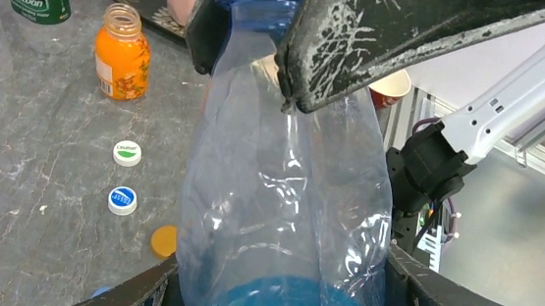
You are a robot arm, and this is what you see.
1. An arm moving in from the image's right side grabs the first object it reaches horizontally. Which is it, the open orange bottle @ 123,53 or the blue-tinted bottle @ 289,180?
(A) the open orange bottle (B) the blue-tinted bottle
B
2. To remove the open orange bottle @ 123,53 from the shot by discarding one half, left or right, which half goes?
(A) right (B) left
B
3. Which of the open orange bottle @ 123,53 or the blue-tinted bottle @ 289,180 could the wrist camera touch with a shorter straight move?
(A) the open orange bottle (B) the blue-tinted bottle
B
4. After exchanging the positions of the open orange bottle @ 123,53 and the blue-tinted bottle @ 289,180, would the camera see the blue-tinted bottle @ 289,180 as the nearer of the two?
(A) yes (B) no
B
